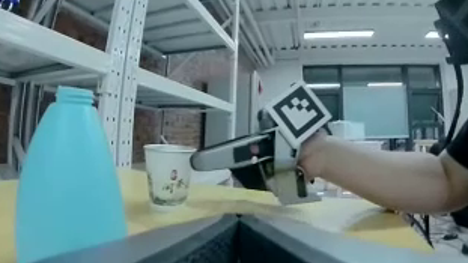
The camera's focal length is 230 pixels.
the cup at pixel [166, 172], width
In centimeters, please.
6.2 centimetres
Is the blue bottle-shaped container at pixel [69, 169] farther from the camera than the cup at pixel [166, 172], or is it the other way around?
The cup
